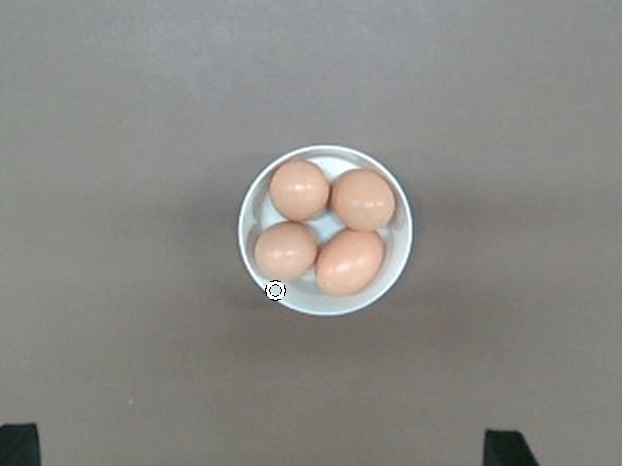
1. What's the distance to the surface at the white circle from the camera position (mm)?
Around 527 millimetres.
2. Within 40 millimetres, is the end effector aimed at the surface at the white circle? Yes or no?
No.
